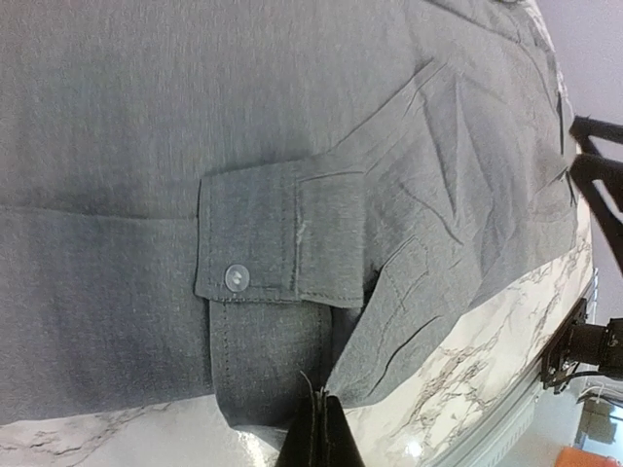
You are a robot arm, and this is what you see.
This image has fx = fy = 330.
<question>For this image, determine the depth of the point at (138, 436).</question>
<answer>12.9 cm</answer>
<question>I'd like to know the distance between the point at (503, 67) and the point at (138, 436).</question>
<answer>44.9 cm</answer>
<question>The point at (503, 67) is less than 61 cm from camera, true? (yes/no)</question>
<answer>yes</answer>
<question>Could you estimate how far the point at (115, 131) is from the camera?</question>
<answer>12.4 cm</answer>
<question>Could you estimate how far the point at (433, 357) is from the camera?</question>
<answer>22.9 cm</answer>
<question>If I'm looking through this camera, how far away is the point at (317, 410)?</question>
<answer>8.1 cm</answer>
